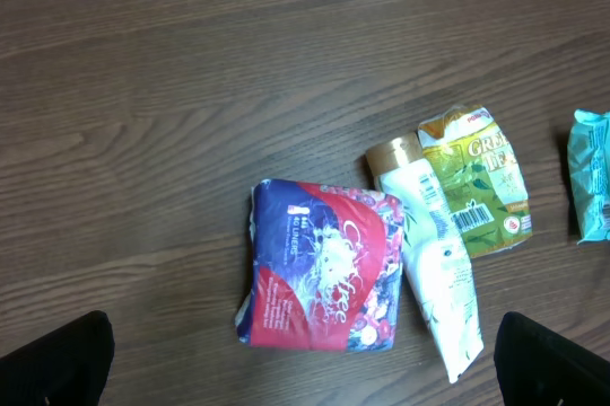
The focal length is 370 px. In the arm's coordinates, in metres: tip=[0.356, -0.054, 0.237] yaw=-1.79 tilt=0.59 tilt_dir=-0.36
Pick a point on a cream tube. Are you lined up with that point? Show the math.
Cream tube: at (435, 255)
Going straight down, the gripper lands at: (273, 279)
Error right in the picture ≈ 0.138 m
Error up in the picture ≈ 0.019 m
Picture right, in the arm's axes = (cos(yaw), sin(yaw)) = (cos(-1.79), sin(-1.79)) = (-0.217, -0.976)
Picture up, in the arm's axes = (-sin(yaw), cos(yaw)) = (0.976, -0.217)
Move = error right × picture right + error up × picture up = 0.138 × (-0.217, -0.976) + 0.019 × (0.976, -0.217) = (-0.011, -0.139) m
New position = tip + move = (0.356, -0.054) + (-0.011, -0.139) = (0.345, -0.193) m
Length of the move = √((-0.011)² + (-0.139)²) = 0.139 m
Lined up (within 0.02 m)? 0.139 ≥ 0.02, so no
